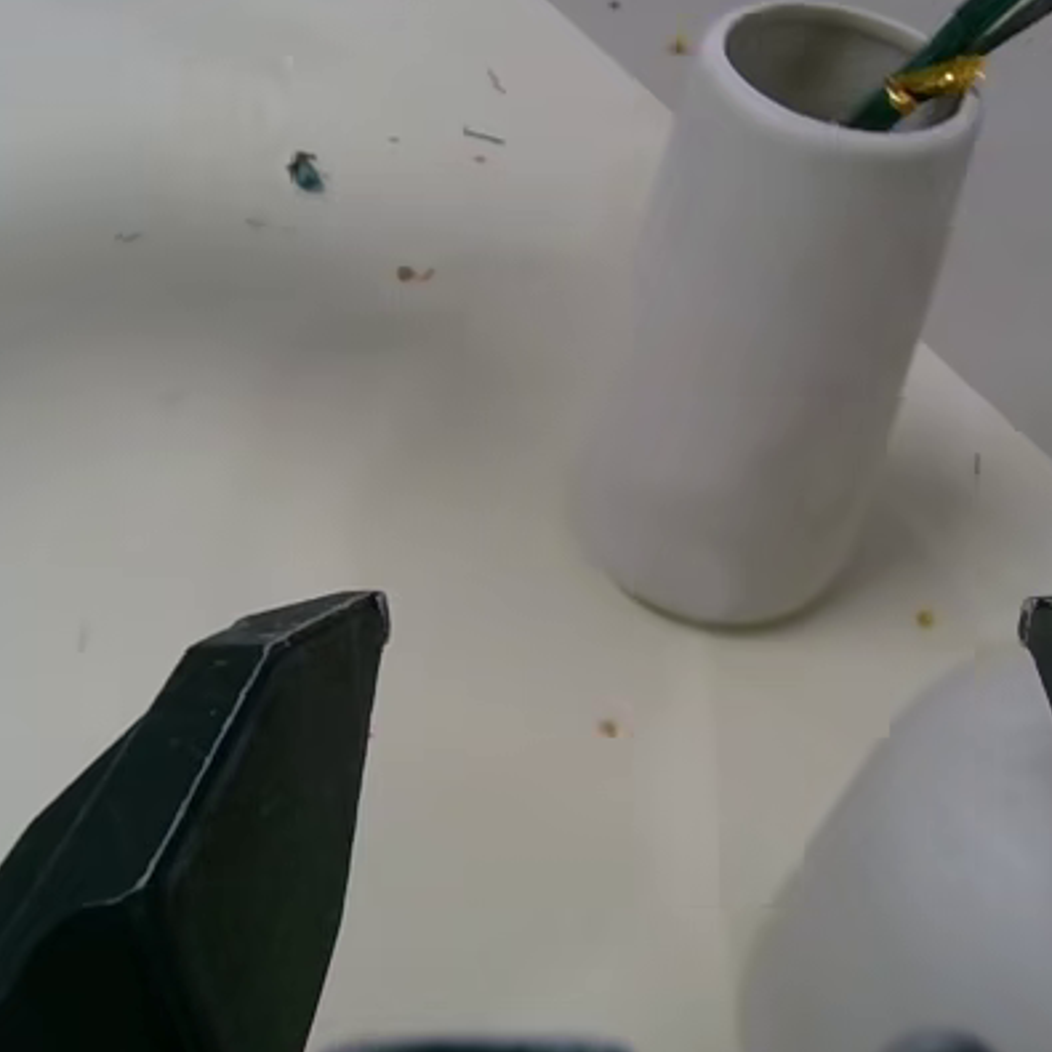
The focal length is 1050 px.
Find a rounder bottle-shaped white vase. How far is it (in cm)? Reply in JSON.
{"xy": [797, 230], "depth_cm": 20.5}
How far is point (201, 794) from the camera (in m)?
0.062
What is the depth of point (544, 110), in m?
0.445
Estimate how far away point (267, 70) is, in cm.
42.7
